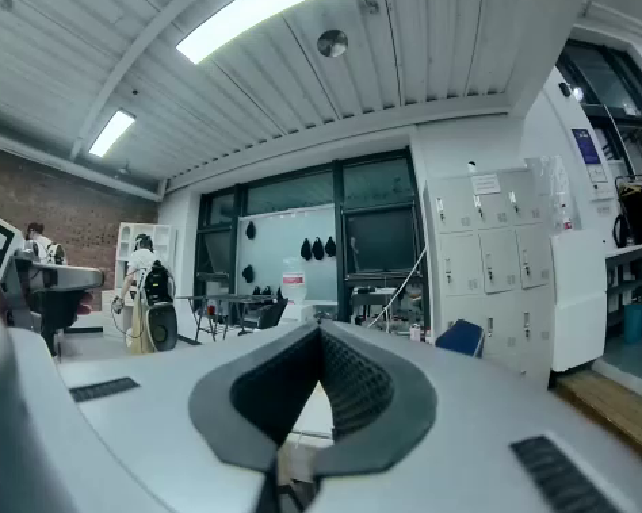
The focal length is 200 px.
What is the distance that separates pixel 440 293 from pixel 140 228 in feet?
14.507

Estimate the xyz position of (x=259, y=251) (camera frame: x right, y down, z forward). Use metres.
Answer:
(-0.911, -0.068, 2.968)

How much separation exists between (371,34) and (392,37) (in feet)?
0.572

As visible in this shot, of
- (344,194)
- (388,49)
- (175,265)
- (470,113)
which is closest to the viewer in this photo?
(388,49)

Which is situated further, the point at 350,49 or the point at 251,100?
the point at 251,100

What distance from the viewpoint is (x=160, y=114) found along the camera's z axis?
5.520ft

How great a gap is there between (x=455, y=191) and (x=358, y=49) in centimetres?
143.4

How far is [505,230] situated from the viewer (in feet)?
3.863

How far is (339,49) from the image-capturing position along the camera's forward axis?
871 mm

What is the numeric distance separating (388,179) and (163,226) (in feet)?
12.373

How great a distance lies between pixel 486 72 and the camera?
3.828ft

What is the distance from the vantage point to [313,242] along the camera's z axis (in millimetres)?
2632

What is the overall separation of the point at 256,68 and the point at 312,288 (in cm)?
249.8

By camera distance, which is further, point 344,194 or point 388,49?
point 344,194

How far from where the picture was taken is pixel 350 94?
1.695 meters

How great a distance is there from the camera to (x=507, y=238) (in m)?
1.174

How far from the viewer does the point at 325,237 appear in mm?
2575

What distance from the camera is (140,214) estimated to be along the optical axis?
10.831ft

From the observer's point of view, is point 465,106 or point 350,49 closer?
point 350,49

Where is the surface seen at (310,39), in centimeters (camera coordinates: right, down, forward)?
(-8.6, -169.2, 107.6)

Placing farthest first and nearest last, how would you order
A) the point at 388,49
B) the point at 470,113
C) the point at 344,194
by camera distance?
1. the point at 344,194
2. the point at 470,113
3. the point at 388,49

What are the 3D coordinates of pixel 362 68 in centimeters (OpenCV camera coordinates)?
(38.2, -168.7, 136.3)

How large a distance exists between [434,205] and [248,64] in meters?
2.001
